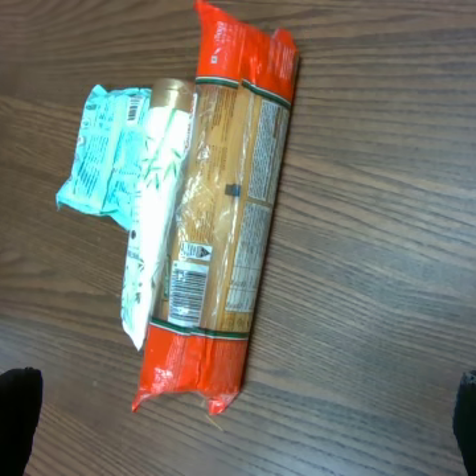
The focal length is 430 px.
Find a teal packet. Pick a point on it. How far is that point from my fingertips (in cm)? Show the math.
Where the fingertips would meet: at (243, 394), depth ≈ 9.5 cm
Teal packet: at (97, 191), depth ≈ 37.7 cm
Forward = object depth - fingertip depth = 37.7 - 9.5 = 28.2 cm
Right of the fingertips ≈ -12.9 cm
Down from the fingertips ≈ -7.5 cm
Straight-line distance = sqrt(forward^2 + right^2 + down^2) = sqrt(28.2^2 + (-12.9)^2 + (-7.5)^2) = 31.9 cm
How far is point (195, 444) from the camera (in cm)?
34.7
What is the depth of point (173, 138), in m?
0.334
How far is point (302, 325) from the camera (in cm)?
32.3
